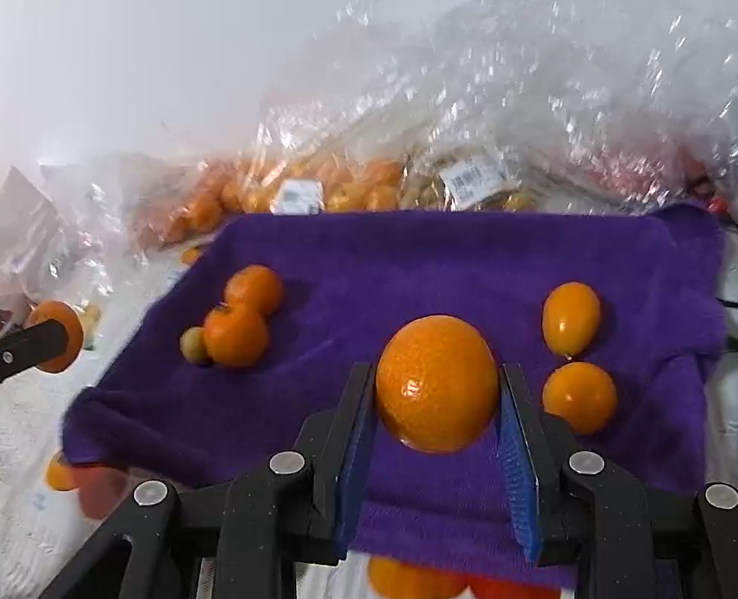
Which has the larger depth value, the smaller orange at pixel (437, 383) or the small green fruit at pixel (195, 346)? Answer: the small green fruit
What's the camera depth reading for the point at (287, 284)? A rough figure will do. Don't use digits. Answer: thirty-four centimetres
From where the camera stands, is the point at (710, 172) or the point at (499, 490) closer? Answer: the point at (499, 490)
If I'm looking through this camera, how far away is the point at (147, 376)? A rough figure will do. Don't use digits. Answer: twenty-eight centimetres
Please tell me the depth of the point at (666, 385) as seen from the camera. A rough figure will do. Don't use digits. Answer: seventeen centimetres
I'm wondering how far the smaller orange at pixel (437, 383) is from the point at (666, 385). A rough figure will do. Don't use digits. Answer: thirteen centimetres
